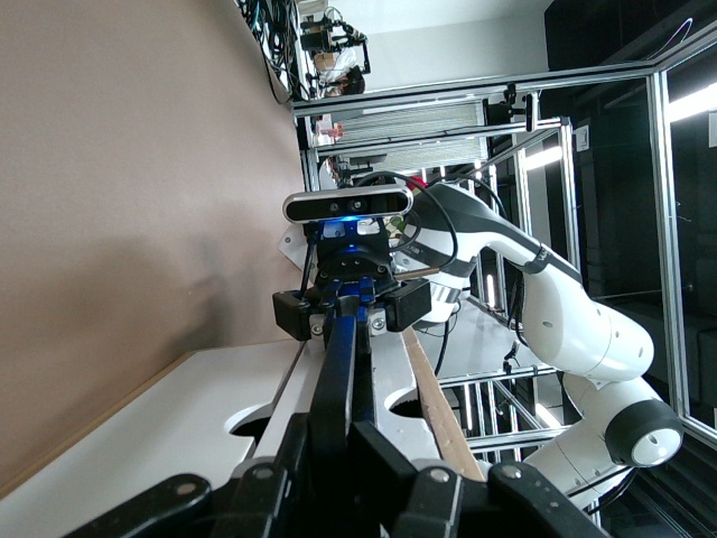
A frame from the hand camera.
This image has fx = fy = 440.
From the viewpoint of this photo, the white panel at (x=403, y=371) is 0.260 metres away.
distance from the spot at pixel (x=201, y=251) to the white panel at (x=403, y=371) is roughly 0.303 metres
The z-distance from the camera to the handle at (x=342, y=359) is 0.187 metres.
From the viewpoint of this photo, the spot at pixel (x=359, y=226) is 0.369 metres away.
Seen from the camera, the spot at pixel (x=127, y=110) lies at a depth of 0.349 metres.
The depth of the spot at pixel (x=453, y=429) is 0.191 metres.
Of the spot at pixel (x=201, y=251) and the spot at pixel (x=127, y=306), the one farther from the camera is the spot at pixel (x=201, y=251).
